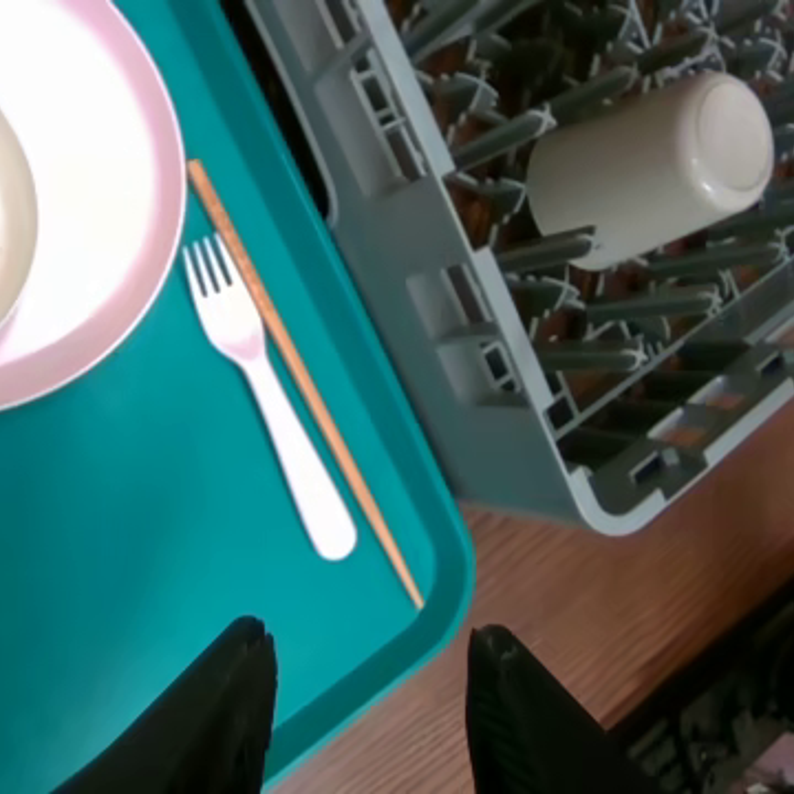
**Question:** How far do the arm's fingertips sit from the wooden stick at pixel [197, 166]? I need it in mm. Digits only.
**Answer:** 262

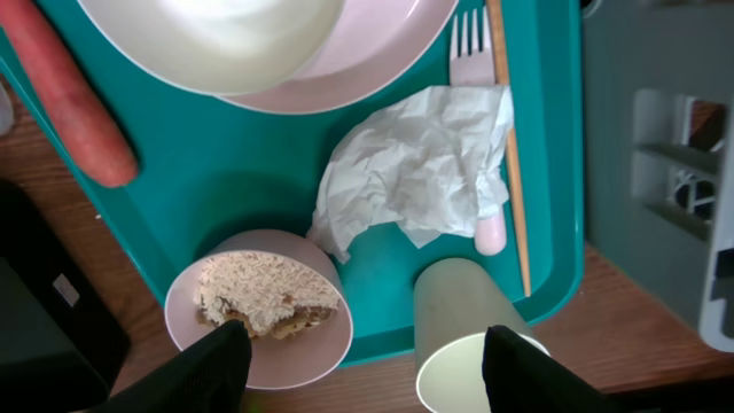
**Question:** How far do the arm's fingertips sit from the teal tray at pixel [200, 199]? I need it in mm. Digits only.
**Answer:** 194

